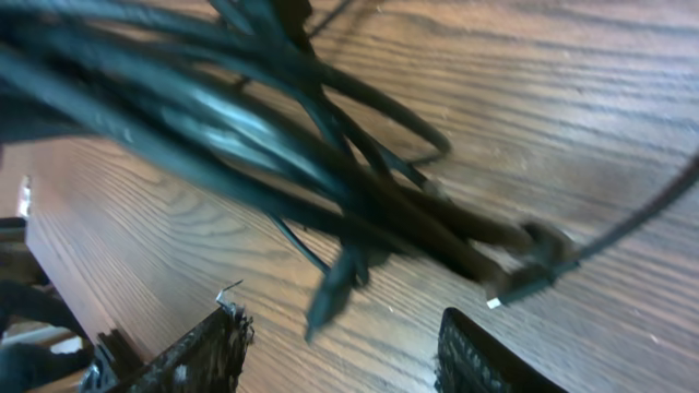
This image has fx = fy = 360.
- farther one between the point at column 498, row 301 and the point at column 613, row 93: The point at column 498, row 301
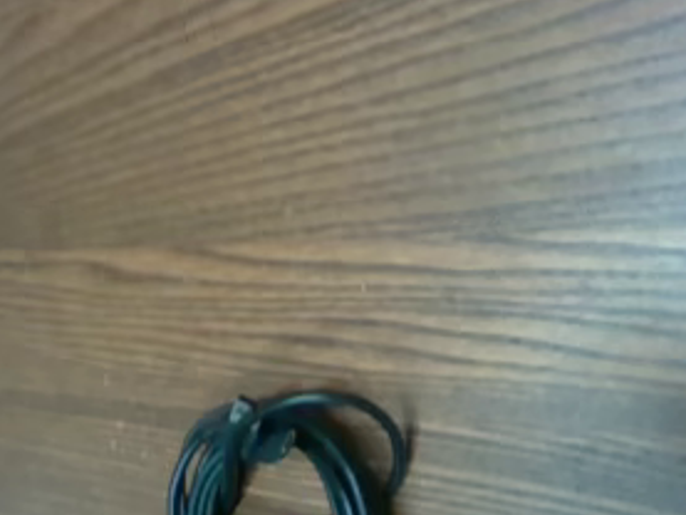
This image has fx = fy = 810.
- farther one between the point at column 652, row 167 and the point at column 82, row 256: The point at column 82, row 256
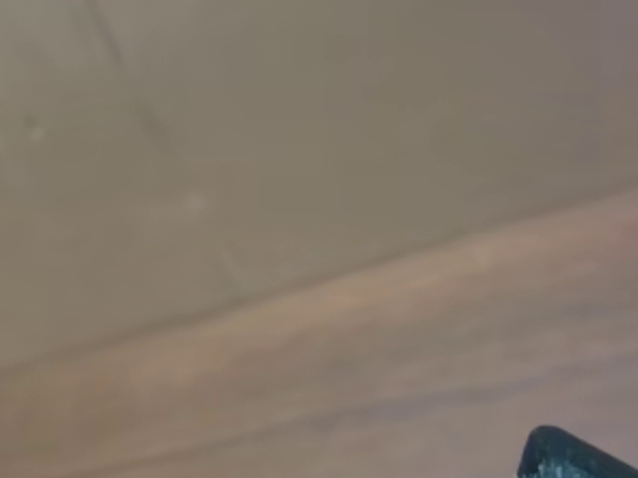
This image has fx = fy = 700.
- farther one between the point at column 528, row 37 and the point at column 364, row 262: The point at column 364, row 262
